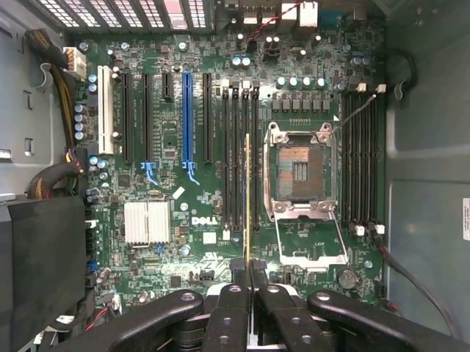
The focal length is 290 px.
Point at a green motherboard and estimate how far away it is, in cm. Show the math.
Position in the image: (192, 198)
Opposite edges: (88, 175), (343, 164)
Span in the image = √((343 - 88)² + (175 - 164)²) = 255 px
True span ≈ 26.5 cm
Depth = focal length · true span / span in the image = 290 · 26.5 / 255 = 30.1 cm
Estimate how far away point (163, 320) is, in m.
0.09
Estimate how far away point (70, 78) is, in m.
0.28
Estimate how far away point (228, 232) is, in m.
0.30
